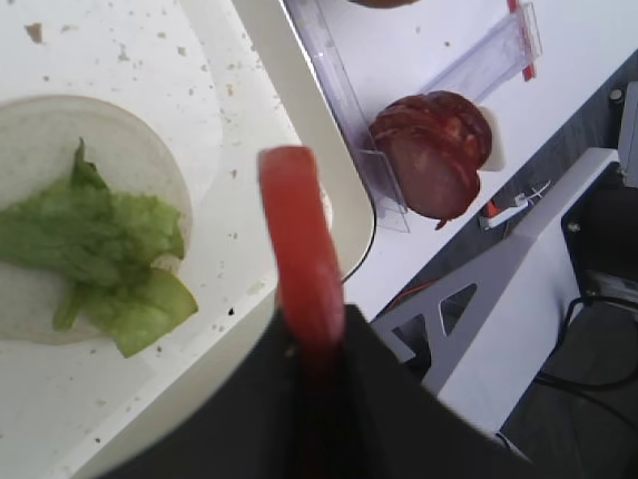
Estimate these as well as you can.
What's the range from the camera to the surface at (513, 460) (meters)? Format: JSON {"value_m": 0.063}
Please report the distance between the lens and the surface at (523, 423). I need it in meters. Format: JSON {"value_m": 1.970}
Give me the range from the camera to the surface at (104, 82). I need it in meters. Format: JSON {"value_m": 0.214}
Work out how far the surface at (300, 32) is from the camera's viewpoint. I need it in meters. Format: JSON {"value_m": 0.235}
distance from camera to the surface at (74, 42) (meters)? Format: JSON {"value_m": 0.204}
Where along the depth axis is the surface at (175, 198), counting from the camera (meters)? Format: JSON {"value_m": 0.227}
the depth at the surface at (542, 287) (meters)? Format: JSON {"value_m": 0.428}
